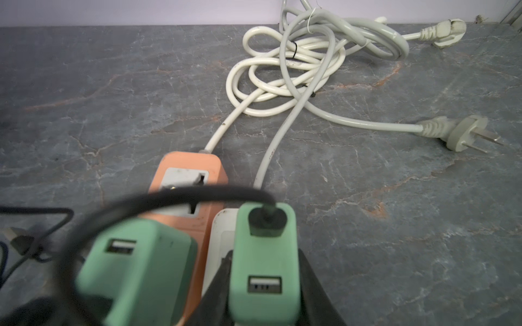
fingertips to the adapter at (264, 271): 3.1 centimetres
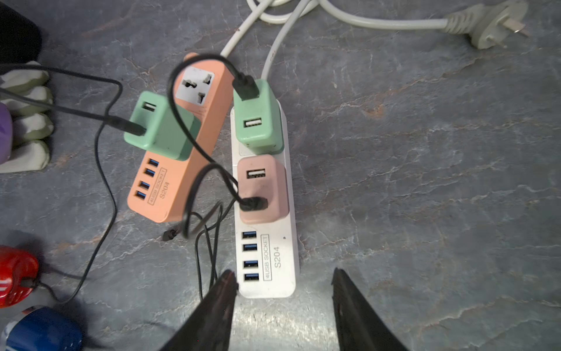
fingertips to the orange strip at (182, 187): 13.8 centimetres
